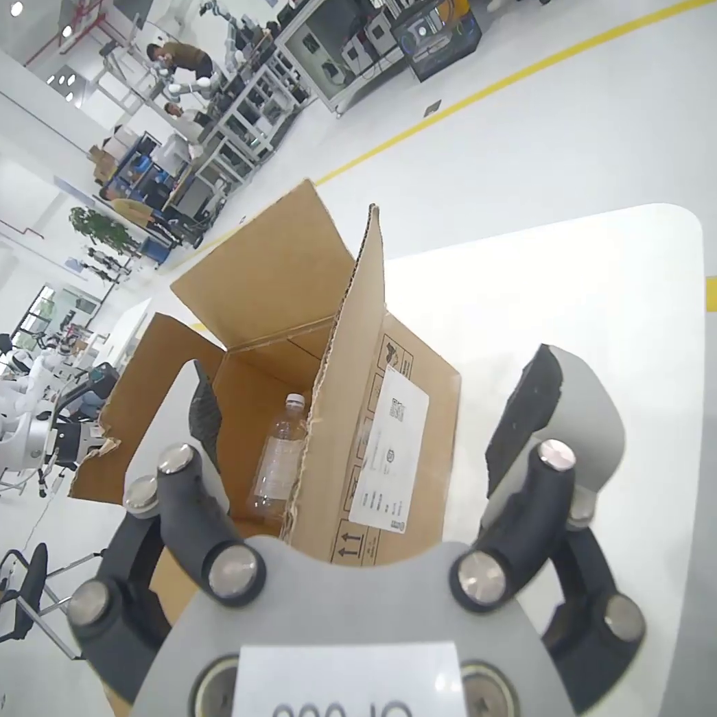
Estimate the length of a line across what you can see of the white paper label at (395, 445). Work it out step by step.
Actual span ≈ 12.6 cm
Edges: (375, 527), (412, 382)
Apparent span = √((412 − 375)² + (527 − 382)²) = 150 px
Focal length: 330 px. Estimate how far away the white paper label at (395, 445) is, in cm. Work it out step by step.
Distance = focal length × actual span ÷ apparent span = 330 × 12.6 ÷ 150 = 27.7 cm
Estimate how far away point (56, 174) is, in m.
4.297
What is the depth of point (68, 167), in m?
4.411
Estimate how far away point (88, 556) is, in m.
2.107
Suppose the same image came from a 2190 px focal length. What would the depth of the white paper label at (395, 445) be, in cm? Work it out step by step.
Distance = focal length × actual span ÷ apparent span = 2190 × 12.6 ÷ 150 = 184.0 cm
